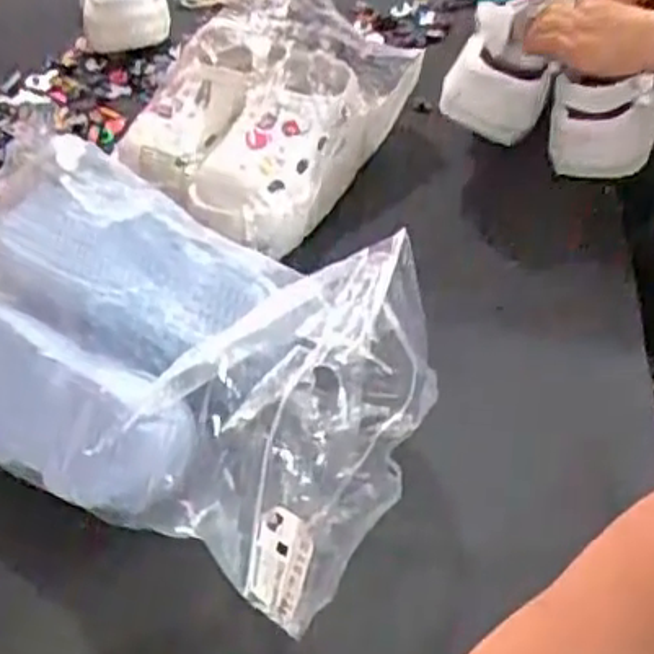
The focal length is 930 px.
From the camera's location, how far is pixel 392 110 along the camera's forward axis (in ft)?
3.431

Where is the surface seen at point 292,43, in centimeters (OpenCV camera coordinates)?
(-3.7, -29.7, 100.7)

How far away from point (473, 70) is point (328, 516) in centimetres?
48.6

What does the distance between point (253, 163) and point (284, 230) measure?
69mm

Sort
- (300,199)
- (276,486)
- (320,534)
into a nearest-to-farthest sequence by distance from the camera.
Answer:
(276,486) < (320,534) < (300,199)

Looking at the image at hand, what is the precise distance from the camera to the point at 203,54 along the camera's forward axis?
0.982 metres

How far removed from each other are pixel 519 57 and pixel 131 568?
2.036 feet

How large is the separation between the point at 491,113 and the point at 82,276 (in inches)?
18.11

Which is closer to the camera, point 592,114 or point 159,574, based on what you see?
point 159,574

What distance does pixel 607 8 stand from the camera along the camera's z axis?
2.937 ft

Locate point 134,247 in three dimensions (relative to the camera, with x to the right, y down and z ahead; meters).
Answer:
(-0.146, -0.060, 0.704)

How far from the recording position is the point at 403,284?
2.219ft

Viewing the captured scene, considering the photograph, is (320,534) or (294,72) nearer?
(320,534)

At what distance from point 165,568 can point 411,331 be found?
0.802 feet

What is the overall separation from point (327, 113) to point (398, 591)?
50.9 cm

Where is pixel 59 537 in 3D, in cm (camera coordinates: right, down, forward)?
(-18.4, 14.5, 62.3)

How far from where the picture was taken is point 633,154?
3.204ft

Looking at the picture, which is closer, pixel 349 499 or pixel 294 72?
pixel 349 499

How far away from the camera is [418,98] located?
1077 mm

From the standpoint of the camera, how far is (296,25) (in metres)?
0.991

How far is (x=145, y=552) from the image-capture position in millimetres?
606

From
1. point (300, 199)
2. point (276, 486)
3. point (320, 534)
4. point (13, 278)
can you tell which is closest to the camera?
point (276, 486)

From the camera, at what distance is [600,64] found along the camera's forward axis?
91.8 centimetres
